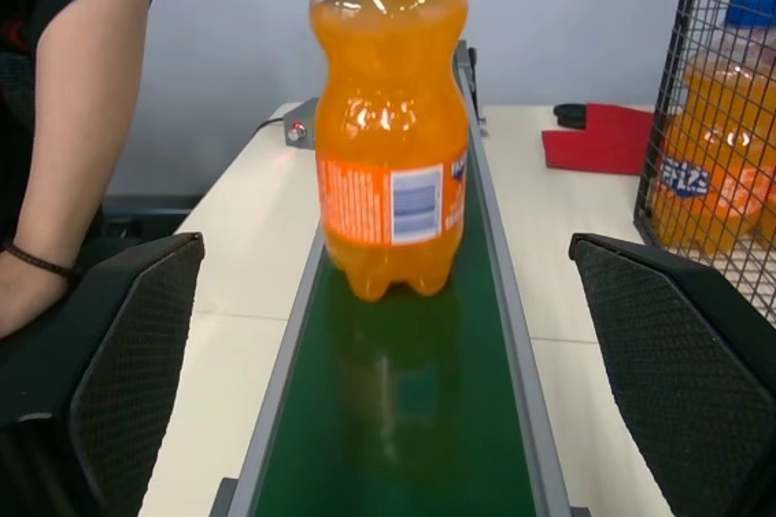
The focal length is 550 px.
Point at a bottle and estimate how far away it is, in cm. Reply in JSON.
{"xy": [390, 10], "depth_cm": 18.7}
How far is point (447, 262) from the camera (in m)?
0.228
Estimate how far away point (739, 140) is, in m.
0.313
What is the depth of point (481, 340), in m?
0.205
